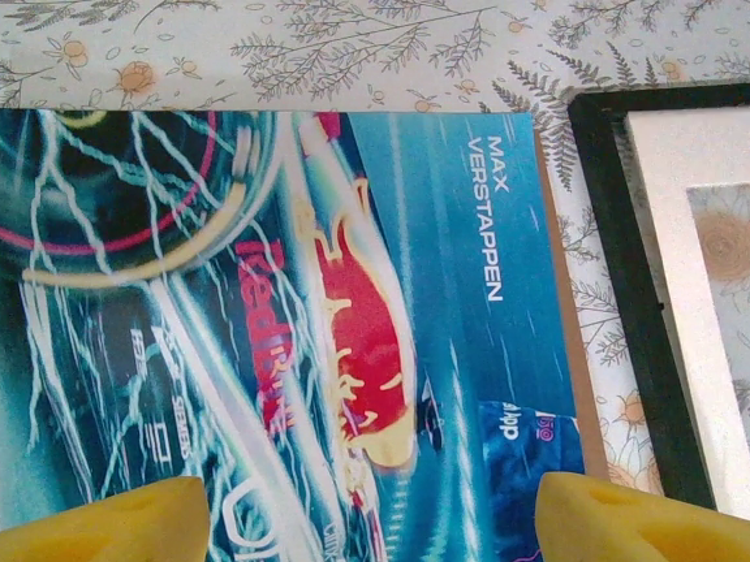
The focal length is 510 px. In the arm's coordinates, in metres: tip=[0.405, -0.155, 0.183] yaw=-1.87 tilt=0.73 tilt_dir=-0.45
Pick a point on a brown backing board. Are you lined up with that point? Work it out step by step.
Brown backing board: pixel (568, 324)
Where the gripper would land if lowered straight down: (326, 468)
Gap right in the picture ≈ 0.133 m
Gap up in the picture ≈ 0.074 m
Picture right, in the arm's axes = (cos(yaw), sin(yaw)) = (cos(-1.87), sin(-1.87)) = (-0.295, -0.956)
Picture up, in the arm's axes = (-sin(yaw), cos(yaw)) = (0.956, -0.295)
Move = gap right × picture right + gap up × picture up = 0.133 × (-0.295, -0.956) + 0.074 × (0.956, -0.295) = (0.032, -0.149) m
Target = tip + move = (0.405, -0.155) + (0.032, -0.149) = (0.437, -0.304) m
Length of the move = √(0.032² + (-0.149)²) = 0.152 m
Lined up (within 0.02 m)? 0.152 ≥ 0.02, so no
